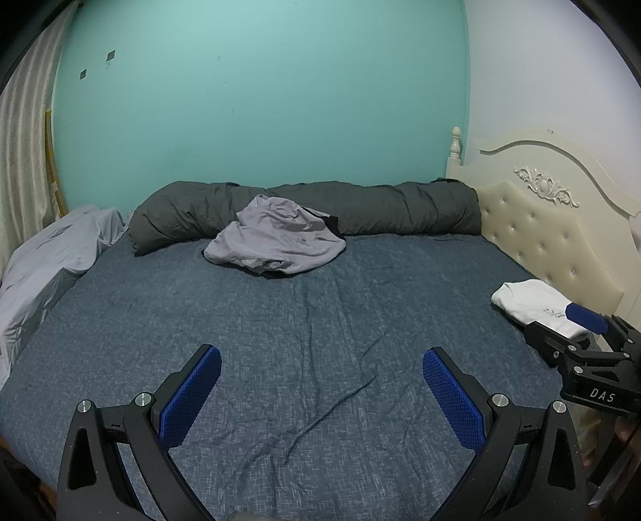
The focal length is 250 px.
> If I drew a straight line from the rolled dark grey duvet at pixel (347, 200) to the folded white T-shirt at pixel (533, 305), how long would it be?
about 89.0 centimeters
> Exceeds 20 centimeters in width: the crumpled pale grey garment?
yes
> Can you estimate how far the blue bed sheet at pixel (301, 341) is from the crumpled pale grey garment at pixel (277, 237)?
about 42.8 centimeters
